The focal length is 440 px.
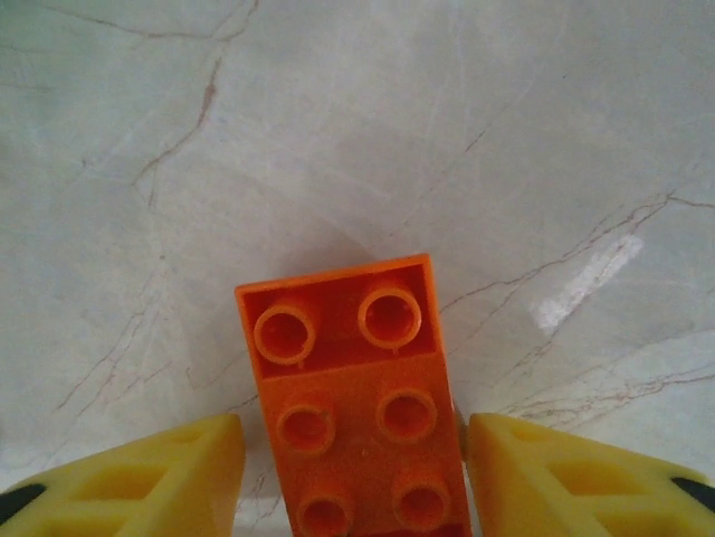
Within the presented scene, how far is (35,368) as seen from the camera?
9.5 cm

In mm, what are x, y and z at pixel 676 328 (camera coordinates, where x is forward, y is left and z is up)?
(86, -64, -12)

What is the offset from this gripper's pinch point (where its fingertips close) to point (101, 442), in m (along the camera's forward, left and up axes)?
(0.005, 0.057, -0.004)

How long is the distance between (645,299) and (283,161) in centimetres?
7.6

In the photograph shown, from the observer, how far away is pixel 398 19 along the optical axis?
7.9 cm

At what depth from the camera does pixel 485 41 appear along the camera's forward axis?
7.8 centimetres

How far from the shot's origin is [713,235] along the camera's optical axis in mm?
82

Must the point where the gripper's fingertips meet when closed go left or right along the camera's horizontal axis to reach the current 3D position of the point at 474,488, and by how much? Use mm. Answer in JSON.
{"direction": "right", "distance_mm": 23}

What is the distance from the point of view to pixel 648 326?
0.283 feet

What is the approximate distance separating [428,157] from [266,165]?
0.102 ft

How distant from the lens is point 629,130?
8.0cm

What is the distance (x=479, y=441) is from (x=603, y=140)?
0.06 metres

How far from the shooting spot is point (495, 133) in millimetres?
81

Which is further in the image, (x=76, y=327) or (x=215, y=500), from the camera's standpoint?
(x=76, y=327)

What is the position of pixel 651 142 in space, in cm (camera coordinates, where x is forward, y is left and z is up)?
(8.0, -5.5, 2.3)

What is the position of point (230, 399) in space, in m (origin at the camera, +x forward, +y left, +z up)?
(0.094, 0.026, -0.028)

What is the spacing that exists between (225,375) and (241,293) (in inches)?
1.22

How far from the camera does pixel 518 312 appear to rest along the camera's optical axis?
8.7 centimetres

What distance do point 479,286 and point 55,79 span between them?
0.301 feet

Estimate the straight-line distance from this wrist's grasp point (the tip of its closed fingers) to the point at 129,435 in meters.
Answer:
0.05

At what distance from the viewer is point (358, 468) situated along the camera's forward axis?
0.07 m

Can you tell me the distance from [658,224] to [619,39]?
34 millimetres
